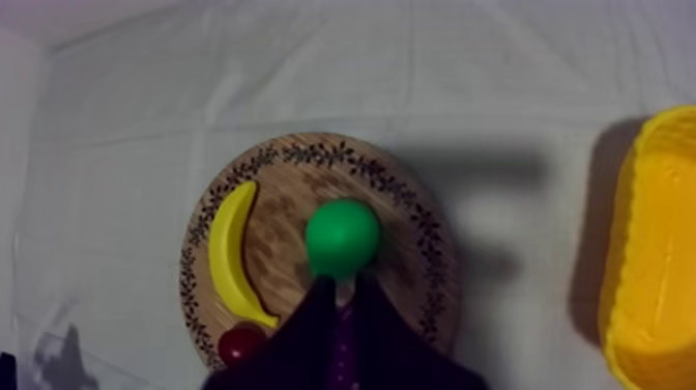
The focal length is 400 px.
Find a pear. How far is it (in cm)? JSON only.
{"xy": [342, 238], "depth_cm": 33.0}
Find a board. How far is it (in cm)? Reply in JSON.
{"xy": [311, 154], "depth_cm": 39.8}
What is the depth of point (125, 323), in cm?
46.0
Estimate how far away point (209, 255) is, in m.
0.389
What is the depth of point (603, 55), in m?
0.334
